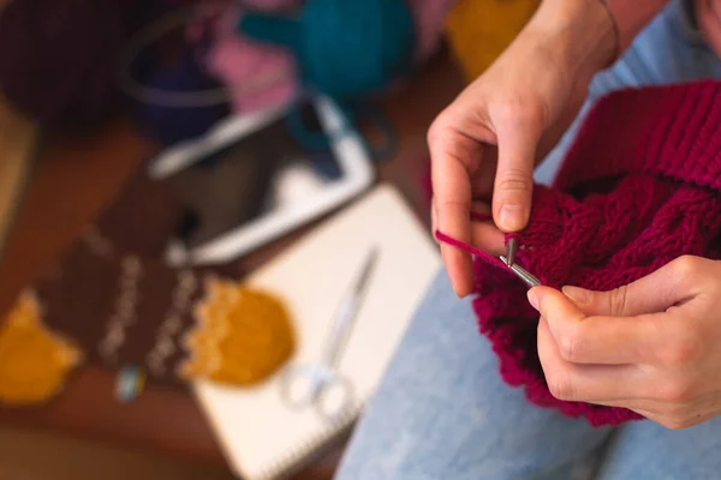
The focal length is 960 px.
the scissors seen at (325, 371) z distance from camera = 34.5 inches
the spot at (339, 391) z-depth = 34.1 inches
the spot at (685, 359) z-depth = 21.5 inches
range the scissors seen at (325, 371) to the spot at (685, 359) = 15.7 inches
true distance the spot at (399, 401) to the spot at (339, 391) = 7.3 inches
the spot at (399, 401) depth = 27.1 inches
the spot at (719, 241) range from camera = 24.4 inches
